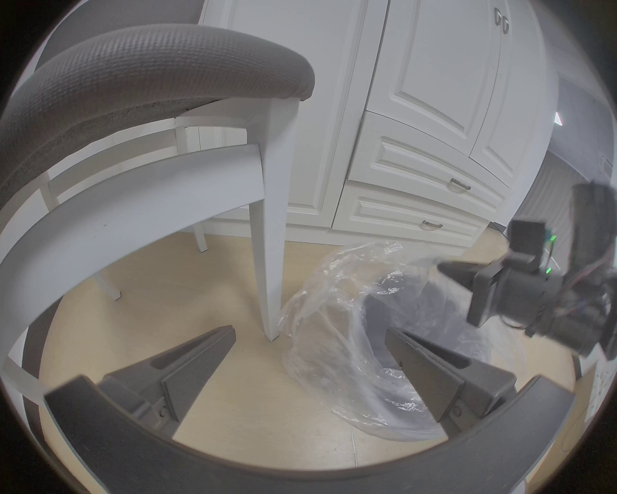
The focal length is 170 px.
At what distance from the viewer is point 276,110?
0.081 m

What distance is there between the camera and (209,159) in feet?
0.240

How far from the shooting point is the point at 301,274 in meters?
0.510

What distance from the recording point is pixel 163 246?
1.590 feet

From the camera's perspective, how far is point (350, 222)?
54.6 cm

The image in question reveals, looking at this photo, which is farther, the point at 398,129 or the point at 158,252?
the point at 158,252

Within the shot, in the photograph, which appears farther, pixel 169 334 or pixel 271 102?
pixel 169 334

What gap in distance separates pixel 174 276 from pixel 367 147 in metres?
0.650

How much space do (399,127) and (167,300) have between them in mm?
754

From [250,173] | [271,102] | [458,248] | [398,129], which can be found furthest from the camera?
[458,248]

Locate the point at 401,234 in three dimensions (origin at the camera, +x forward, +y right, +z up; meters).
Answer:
(0.591, 0.361, 0.051)

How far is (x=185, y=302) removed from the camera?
369 millimetres

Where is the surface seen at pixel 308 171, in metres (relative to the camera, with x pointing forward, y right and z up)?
(0.423, -0.001, 0.204)

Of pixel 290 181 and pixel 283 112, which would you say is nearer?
pixel 283 112

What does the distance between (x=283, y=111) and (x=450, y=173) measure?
0.580 meters

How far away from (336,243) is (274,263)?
1.542 ft

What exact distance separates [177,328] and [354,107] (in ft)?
2.213

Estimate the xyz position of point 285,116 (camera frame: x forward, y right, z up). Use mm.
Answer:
(87, -14, 82)

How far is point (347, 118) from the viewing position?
0.328 metres

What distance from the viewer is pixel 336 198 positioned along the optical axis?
0.483 m

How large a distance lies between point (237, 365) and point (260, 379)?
0.191 feet

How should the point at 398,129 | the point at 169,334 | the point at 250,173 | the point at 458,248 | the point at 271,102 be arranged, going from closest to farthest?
the point at 271,102, the point at 250,173, the point at 169,334, the point at 398,129, the point at 458,248

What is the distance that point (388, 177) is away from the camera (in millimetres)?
422
